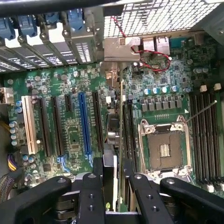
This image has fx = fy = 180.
The distance separating the point at 80,157 and the motherboard at 70,140 is roughly 30mm.
The distance separating the point at 47,158 and the point at 66,125 is roughly 58mm.
The distance separating the point at 222,95 and the point at 173,131 is roughly 89mm.
The distance separating the point at 166,15 and the point at 161,102 is roughly 125mm.
The camera is separated from the point at 166,15 by 186mm.
The motherboard at 70,140 sits 275mm from the camera.
The camera is separated from the point at 66,125 by 274mm.
The z-distance from the camera to the point at 80,157 is 277mm.
